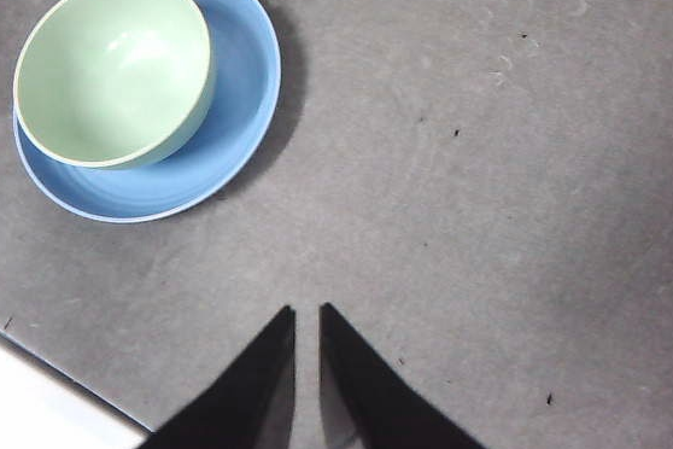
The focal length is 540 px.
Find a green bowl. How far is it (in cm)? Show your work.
Pixel: (115, 76)
Opposite edges: (13, 80), (212, 64)
Apparent span = √((212 - 13)² + (80 - 64)²) = 200 px
True span ≈ 13.8 cm
Distance = focal length · true span / apparent span = 540 · 13.8 / 200 = 37.3 cm
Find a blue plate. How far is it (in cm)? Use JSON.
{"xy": [154, 191], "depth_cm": 37.9}
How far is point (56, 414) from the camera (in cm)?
35.3
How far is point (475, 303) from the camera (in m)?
0.325
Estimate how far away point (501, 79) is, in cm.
36.3
